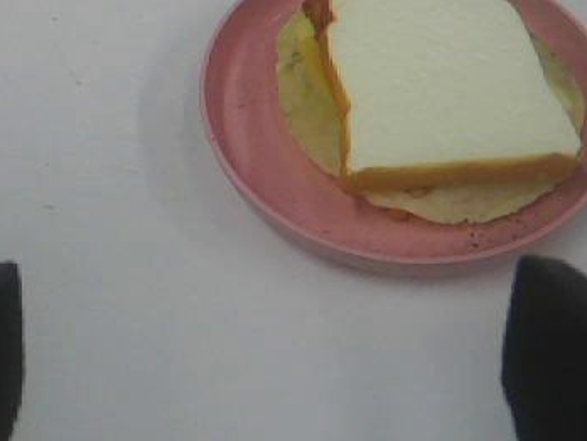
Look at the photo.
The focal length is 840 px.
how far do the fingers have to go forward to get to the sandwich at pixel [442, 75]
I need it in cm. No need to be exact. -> 28cm.
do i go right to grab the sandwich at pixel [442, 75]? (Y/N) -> Y.
